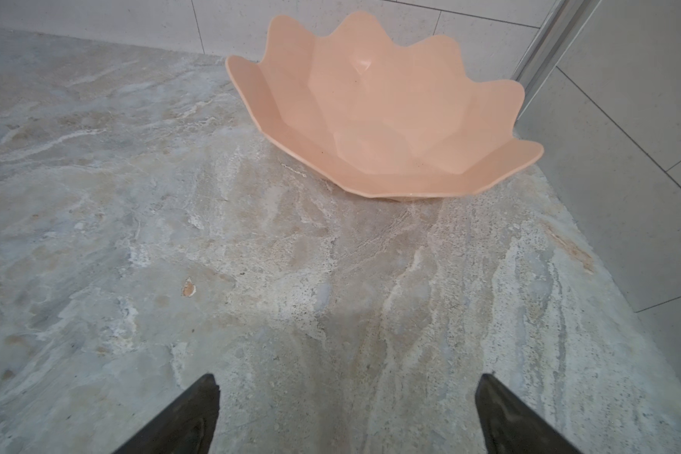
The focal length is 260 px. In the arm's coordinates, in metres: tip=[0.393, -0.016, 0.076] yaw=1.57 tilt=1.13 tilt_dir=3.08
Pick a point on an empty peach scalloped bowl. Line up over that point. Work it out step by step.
Empty peach scalloped bowl: pixel (387, 113)
Going straight down, the gripper lands at: (326, 411)
Error right in the picture ≈ 0.058 m
Error up in the picture ≈ 0.267 m
Picture right, in the arm's axes = (cos(yaw), sin(yaw)) = (cos(1.57), sin(1.57)) = (0.001, 1.000)
Picture up, in the arm's axes = (-sin(yaw), cos(yaw)) = (-1.000, 0.001)
Move = error right * picture right + error up * picture up = 0.058 * (0.001, 1.000) + 0.267 * (-1.000, 0.001) = (-0.267, 0.058) m
Target = tip + move = (0.393, -0.016) + (-0.267, 0.058) = (0.126, 0.042) m
Length of the move = sqrt((-0.267)^2 + 0.058^2) = 0.273 m
Lined up to begin with (within 0.02 m)? 0.273 >= 0.02, so no
